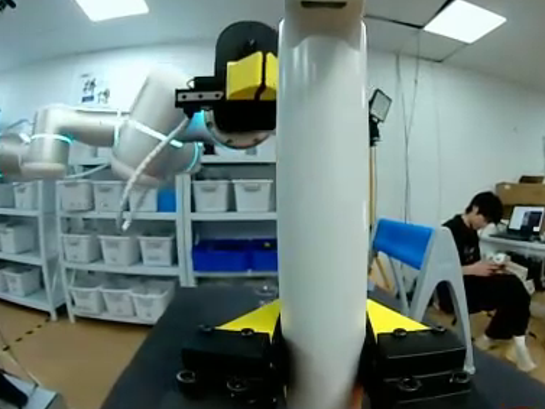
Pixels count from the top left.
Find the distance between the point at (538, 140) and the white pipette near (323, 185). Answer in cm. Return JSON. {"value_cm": 469.6}
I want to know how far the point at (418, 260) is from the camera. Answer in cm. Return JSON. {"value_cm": 42.1}
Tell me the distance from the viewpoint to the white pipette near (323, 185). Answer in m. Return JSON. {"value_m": 0.075}
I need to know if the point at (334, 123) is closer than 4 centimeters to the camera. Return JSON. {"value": false}
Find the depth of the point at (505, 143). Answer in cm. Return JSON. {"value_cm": 292.3}
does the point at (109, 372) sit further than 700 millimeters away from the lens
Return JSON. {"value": true}
